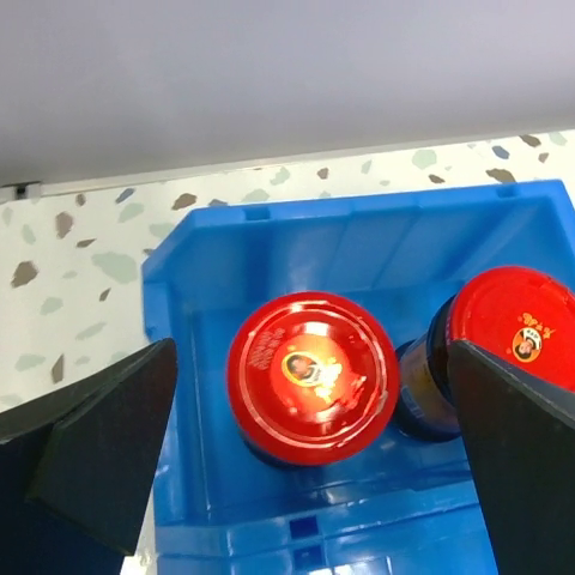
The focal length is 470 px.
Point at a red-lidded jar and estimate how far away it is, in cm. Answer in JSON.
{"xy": [313, 376], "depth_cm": 17.6}
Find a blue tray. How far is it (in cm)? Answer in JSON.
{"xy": [395, 508], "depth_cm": 18.9}
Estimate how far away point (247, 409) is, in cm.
17.2
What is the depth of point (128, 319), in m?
0.315
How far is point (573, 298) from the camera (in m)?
0.205
